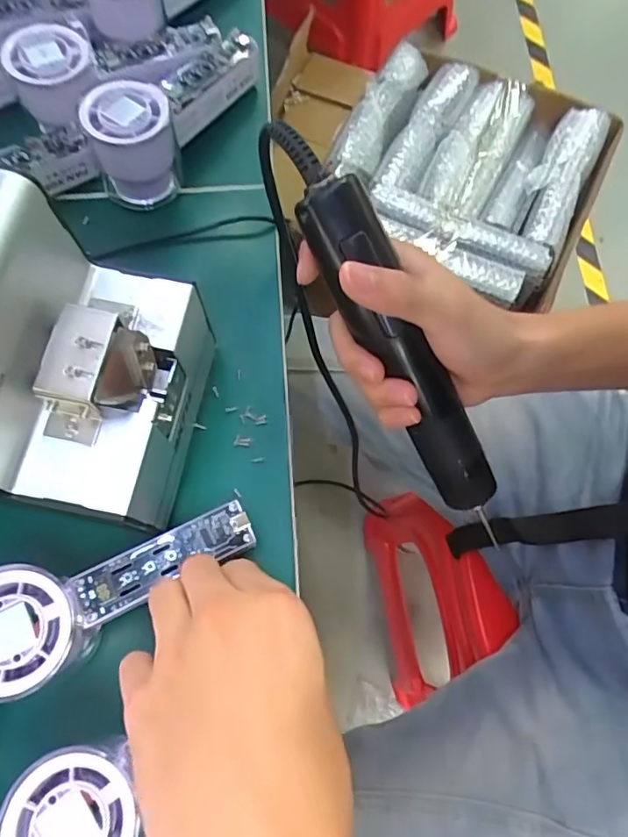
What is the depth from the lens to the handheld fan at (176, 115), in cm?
37.2
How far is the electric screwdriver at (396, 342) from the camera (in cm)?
28.7
